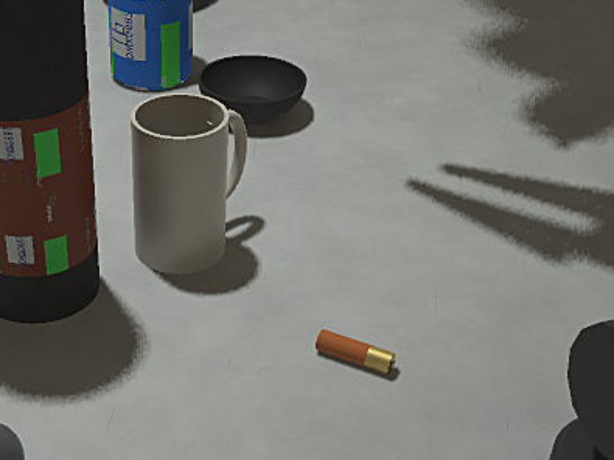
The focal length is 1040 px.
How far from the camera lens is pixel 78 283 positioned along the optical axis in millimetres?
691

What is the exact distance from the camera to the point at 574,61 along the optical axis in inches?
42.99

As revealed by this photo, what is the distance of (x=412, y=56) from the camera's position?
1.08 metres

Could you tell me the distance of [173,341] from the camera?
2.248ft

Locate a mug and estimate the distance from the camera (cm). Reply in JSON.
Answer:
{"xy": [182, 179], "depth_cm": 70.4}

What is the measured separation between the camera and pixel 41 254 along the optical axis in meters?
0.66

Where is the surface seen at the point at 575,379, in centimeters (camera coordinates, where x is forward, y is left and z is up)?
(55.5, -13.7, -7.8)

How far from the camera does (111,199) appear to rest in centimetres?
82.6

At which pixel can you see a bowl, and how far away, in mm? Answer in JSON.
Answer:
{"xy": [254, 86], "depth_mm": 987}

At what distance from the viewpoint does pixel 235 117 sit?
29.90 inches

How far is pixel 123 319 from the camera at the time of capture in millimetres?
700

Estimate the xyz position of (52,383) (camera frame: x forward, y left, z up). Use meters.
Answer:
(0.641, 0.161, -0.097)
